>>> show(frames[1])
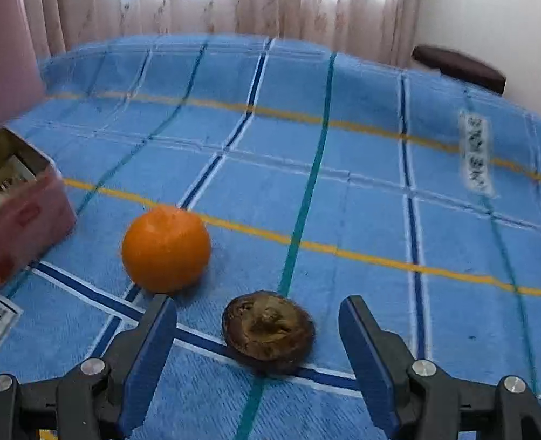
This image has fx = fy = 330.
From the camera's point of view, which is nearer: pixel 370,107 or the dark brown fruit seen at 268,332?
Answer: the dark brown fruit seen at 268,332
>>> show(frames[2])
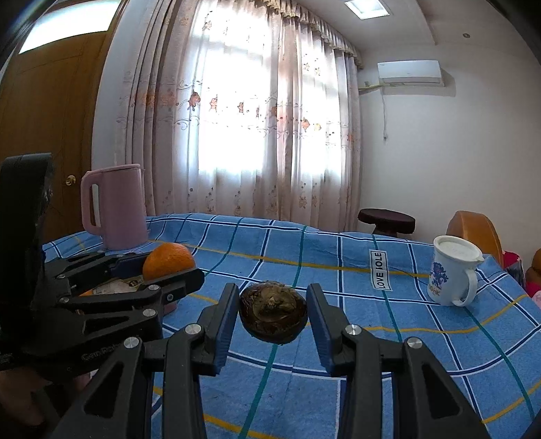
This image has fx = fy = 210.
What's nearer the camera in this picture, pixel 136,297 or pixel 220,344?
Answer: pixel 220,344
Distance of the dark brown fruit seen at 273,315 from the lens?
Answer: roughly 10.3 cm
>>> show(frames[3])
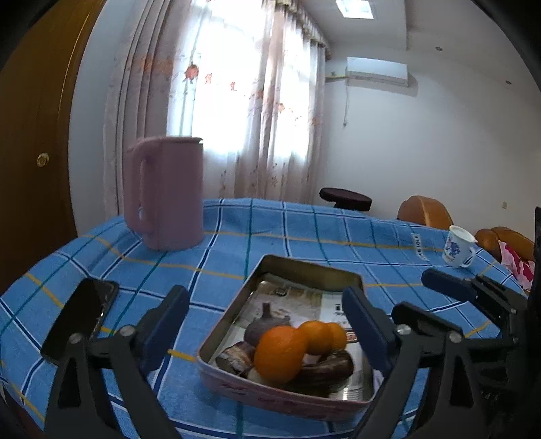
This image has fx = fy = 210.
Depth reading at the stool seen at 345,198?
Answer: roughly 202.8 cm
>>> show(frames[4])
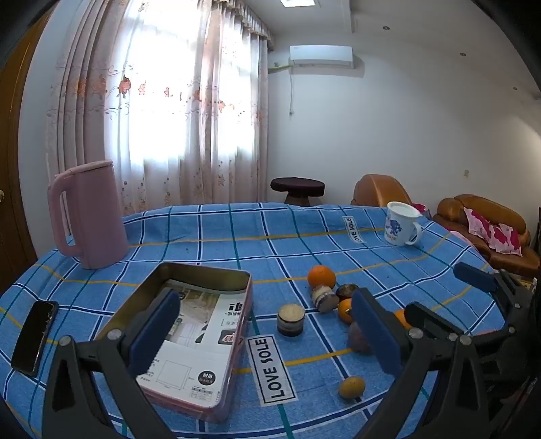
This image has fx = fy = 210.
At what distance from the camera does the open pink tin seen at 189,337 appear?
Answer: roughly 21.9 cm
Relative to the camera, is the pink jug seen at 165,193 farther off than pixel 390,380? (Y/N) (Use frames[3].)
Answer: Y
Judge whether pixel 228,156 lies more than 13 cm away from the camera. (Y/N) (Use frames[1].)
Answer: Y
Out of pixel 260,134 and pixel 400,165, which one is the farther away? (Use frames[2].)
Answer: pixel 400,165
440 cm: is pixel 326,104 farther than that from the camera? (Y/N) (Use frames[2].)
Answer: N
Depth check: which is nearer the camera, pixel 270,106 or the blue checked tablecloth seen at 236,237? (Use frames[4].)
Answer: the blue checked tablecloth seen at 236,237
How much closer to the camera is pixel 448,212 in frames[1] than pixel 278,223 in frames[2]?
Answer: 24.9 cm
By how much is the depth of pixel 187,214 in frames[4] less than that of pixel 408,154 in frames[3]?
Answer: 146.1 cm
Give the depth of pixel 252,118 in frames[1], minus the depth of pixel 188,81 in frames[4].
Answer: -77.8 cm
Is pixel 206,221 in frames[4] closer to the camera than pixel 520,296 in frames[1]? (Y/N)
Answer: N
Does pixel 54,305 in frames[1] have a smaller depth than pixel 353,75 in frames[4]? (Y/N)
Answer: Y
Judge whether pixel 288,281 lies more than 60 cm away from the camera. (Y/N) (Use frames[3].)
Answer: N
